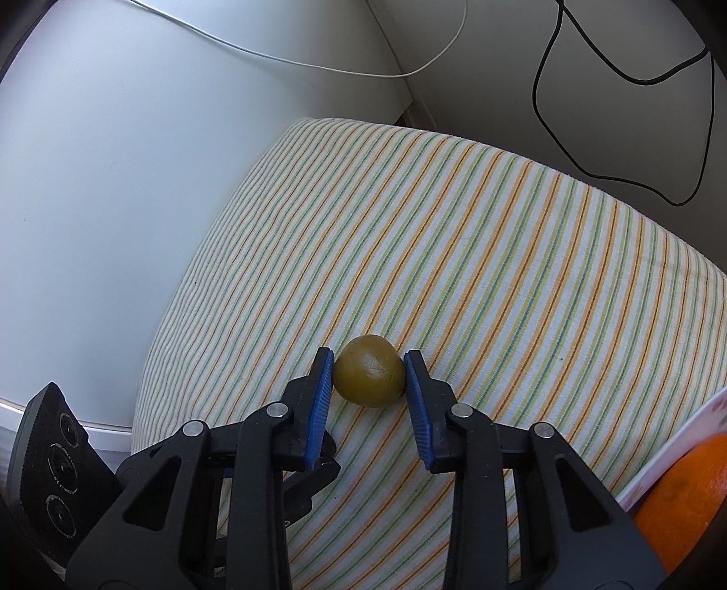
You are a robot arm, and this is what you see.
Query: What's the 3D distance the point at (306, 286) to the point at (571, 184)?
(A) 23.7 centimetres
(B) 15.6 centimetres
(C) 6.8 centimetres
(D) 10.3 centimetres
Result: B
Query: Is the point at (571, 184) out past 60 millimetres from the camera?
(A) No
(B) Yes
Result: B
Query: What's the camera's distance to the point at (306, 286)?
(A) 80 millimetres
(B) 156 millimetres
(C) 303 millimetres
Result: B
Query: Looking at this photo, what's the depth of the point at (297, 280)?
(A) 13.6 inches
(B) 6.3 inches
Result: B
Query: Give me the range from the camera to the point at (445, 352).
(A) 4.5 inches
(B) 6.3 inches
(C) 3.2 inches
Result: A
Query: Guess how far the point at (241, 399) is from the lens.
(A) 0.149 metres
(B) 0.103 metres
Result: A
